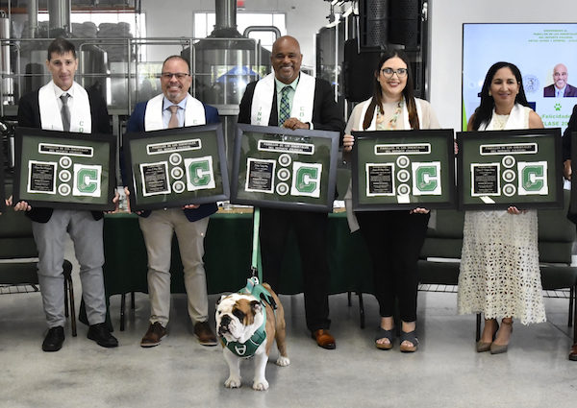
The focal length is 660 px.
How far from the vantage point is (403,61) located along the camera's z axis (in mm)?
3441

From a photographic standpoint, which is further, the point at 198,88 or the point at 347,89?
the point at 198,88

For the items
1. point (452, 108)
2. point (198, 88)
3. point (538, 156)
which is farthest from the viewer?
point (198, 88)

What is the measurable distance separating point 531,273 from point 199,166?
1842 mm

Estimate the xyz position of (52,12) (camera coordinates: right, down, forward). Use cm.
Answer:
(-417, -338, 1174)

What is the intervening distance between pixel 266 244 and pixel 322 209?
397 mm

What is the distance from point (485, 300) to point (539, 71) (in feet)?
14.8

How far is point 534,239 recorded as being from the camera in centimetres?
351

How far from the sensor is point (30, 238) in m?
4.27

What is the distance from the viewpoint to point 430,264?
4113 millimetres

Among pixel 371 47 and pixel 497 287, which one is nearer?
pixel 497 287

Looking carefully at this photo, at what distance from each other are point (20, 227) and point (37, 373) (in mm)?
1256

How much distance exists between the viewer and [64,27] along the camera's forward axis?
11.9 m

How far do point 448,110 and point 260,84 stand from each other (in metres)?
4.01

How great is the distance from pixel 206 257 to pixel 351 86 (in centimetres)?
276

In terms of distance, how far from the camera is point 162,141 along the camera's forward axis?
3.55 metres

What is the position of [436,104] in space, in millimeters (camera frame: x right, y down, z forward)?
(1595, -1081, 7180)

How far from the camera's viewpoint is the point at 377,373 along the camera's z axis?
331 centimetres

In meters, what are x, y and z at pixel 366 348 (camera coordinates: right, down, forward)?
(0.44, 0.81, 3.74)

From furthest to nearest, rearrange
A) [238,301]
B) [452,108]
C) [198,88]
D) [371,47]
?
[198,88] > [452,108] > [371,47] > [238,301]

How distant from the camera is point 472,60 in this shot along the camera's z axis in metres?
7.16

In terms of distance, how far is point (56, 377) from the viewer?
325 cm

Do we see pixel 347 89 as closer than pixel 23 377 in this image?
No
